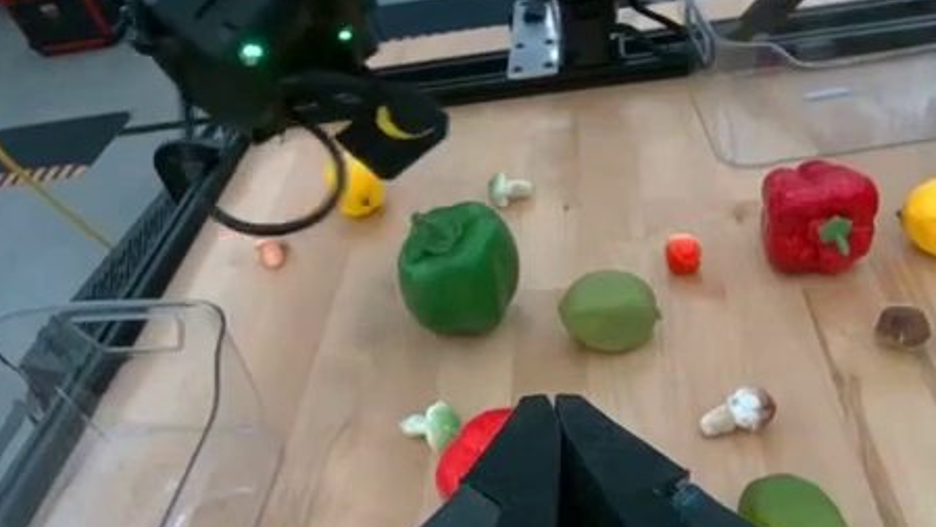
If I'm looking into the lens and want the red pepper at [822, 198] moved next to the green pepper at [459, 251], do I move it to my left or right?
right
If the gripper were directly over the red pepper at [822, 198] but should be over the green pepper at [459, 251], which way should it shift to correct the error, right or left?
left
